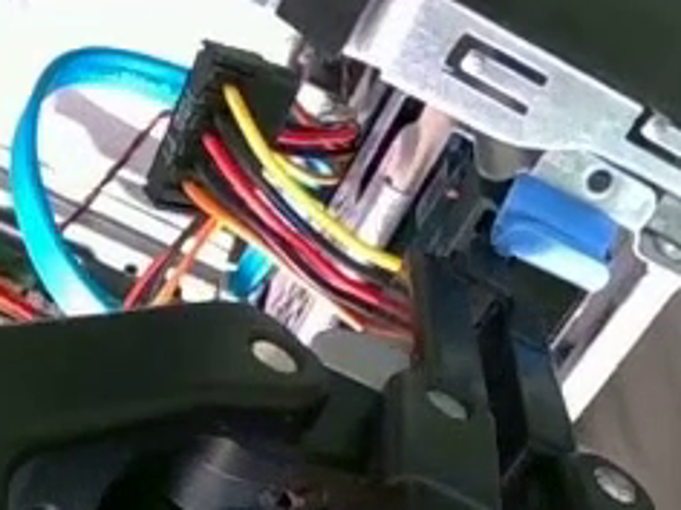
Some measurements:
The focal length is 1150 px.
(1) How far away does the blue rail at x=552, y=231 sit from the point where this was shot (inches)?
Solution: 6.0 in.
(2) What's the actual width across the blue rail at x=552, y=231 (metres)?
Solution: 0.011 m.
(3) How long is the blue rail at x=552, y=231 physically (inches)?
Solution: 0.7 in.
